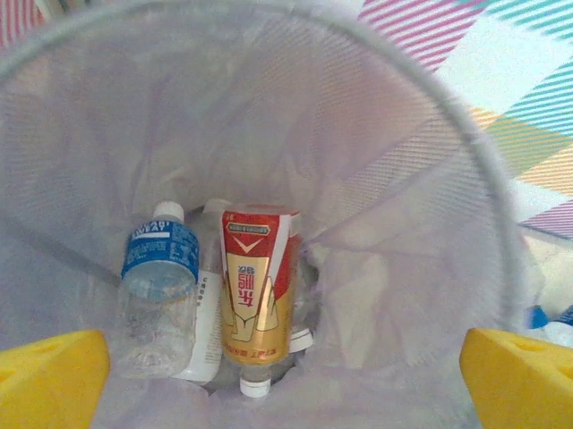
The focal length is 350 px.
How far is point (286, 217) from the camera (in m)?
0.291
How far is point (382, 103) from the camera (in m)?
0.209
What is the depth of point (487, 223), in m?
0.173
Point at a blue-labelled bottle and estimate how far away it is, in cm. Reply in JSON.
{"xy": [154, 332], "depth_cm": 26.7}
